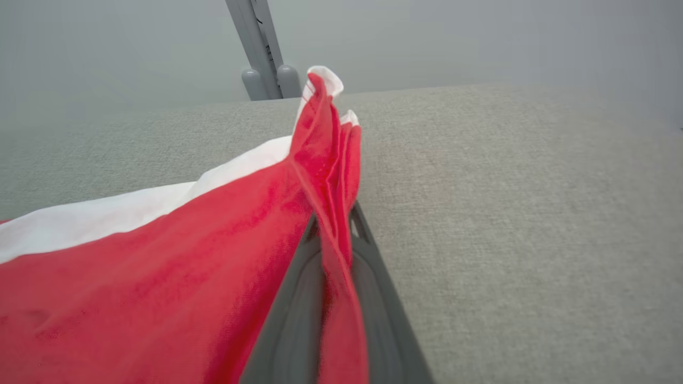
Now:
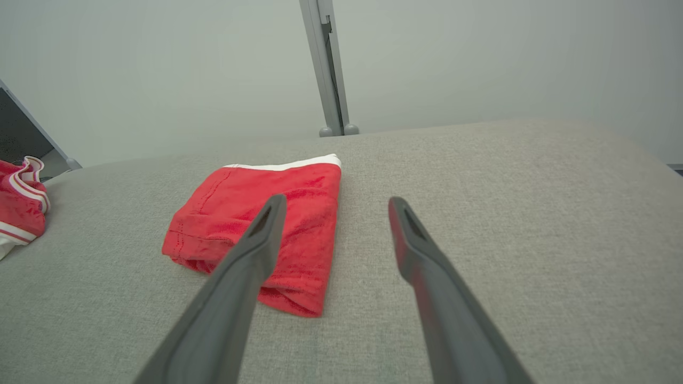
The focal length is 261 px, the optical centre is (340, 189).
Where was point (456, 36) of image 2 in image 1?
out of view
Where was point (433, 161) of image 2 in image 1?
[388, 190]
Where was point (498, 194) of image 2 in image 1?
[507, 290]
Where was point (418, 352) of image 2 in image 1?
out of view
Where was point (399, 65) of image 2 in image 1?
out of view
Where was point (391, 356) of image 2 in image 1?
out of view
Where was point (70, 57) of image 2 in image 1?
out of view
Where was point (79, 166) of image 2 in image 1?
out of view
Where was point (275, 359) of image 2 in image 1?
out of view
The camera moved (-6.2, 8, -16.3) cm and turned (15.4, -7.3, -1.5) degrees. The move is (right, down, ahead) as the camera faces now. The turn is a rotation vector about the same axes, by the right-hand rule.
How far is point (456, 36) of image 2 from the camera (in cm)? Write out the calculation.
Same point in image 1: out of view, so can't triangulate
Depth by eye ≈ 53.6 cm
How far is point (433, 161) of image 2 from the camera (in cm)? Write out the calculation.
Same point in image 1: (388, 190)
Lens distortion: small
Without the rotation = (388, 190) rotated by (-15.4, 7.3, 1.5) degrees = (425, 265)
Shift in y = 265 - 161 = 104 px
Pixels from centre = 265 - 189 = 76 px
Depth = (focal length · move down - pixels from centre · move ahead) / shift = (261 · 8 - 76 · (-16.3)) / 104 = (2088 - (-1238.8)) / 104 = 3326.8 / 104 = 32.0 cm
